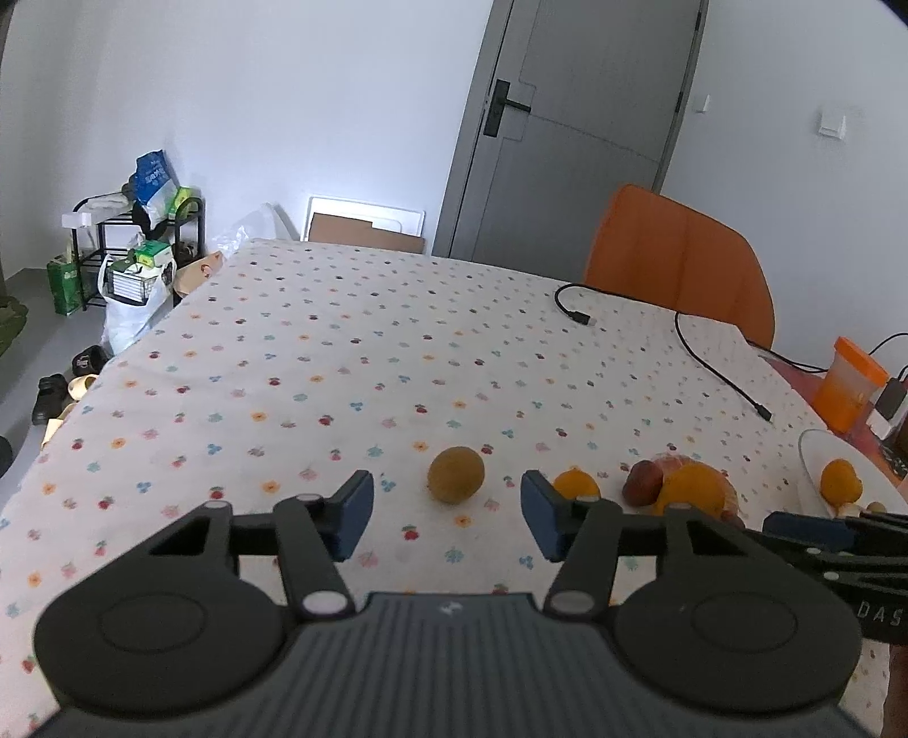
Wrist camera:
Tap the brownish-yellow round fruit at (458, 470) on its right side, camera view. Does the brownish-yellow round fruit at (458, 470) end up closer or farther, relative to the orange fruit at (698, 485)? farther
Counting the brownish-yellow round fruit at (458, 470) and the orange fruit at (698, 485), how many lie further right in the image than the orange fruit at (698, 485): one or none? none
